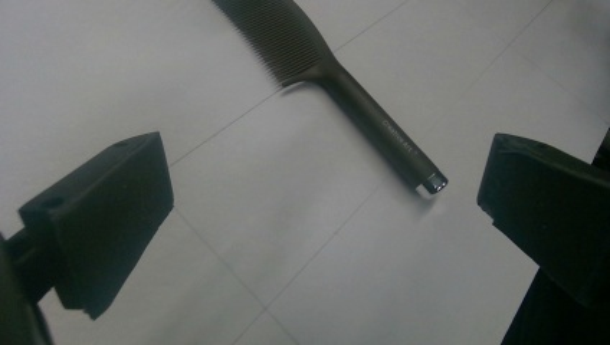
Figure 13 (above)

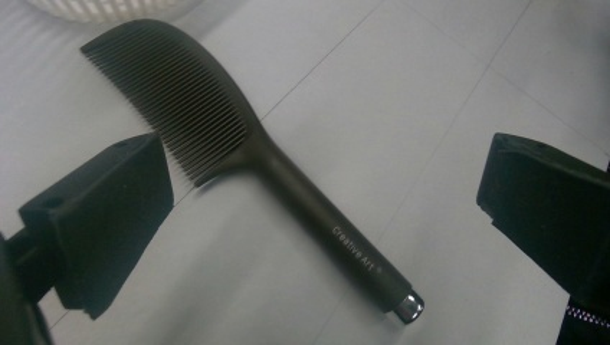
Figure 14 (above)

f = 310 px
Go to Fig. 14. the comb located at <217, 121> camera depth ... 16.4 centimeters
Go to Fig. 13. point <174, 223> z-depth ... 16.5 centimeters
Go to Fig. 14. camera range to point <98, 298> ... 6.2 centimeters
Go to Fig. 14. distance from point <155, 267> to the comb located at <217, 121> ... 7.7 centimeters
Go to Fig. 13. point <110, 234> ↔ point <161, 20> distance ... 20.0 centimeters
